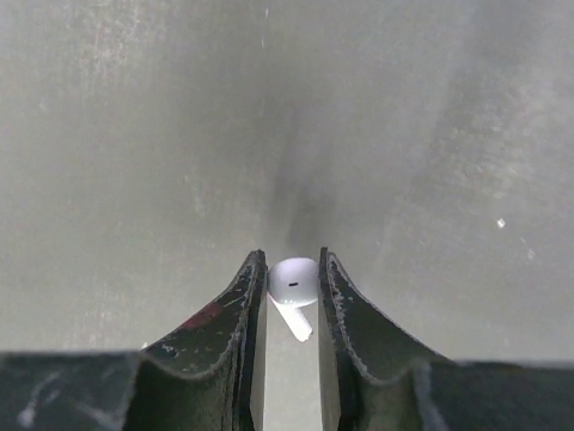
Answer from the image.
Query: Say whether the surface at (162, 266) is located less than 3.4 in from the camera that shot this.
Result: Nope
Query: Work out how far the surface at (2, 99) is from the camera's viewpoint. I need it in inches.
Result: 6.3 in
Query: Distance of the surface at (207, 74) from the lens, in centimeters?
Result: 14.7 cm
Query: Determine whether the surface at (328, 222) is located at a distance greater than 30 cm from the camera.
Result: Nope
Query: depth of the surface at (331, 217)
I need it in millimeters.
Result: 160 mm
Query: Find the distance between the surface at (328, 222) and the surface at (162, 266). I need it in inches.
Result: 2.5 in
